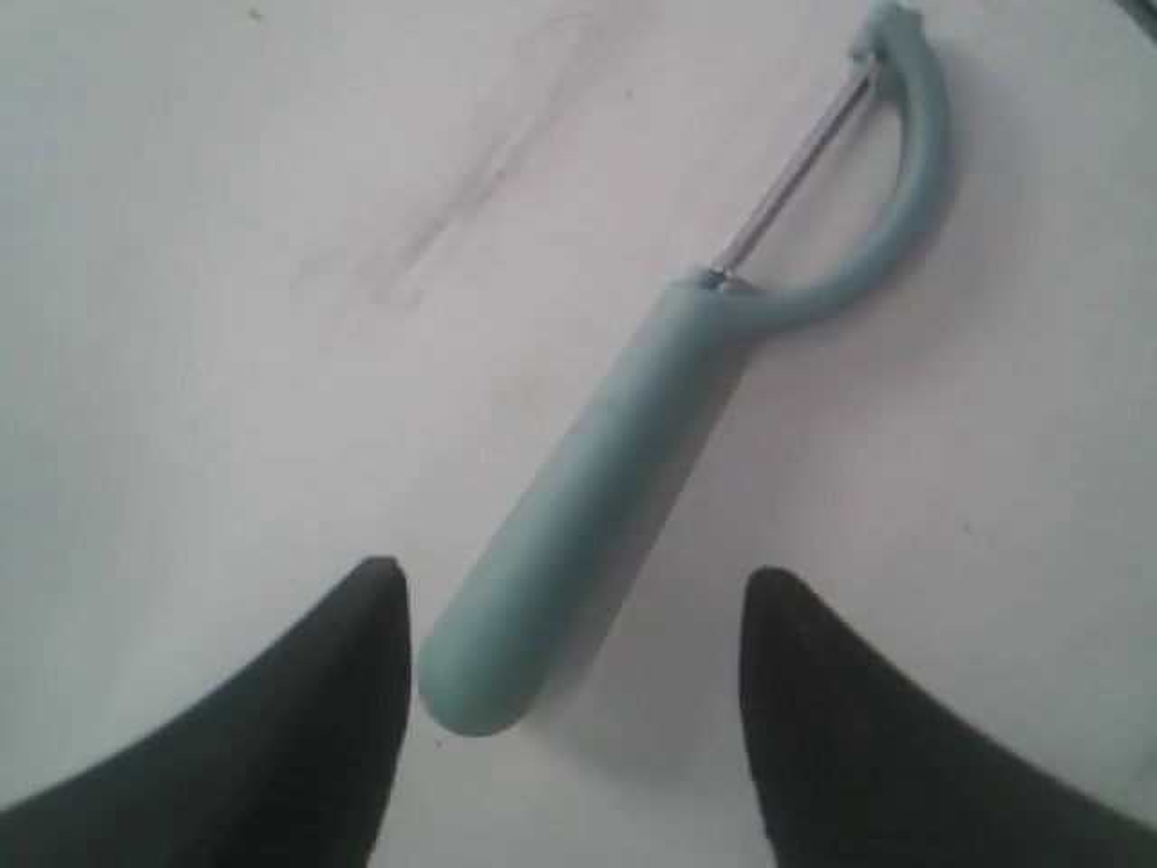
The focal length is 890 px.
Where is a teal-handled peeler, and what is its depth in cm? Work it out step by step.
Location: (613, 489)
Opposite edges: (452, 731), (938, 67)
Apparent size = sqrt((938 - 452)^2 + (731 - 67)^2) = 823 px
Real size ≈ 15.3 cm
Distance = focal length * real size / apparent size = 890 * 15.3 / 823 = 16.5 cm
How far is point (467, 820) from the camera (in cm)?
18.8
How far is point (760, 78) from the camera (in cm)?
17.8
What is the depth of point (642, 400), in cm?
16.8
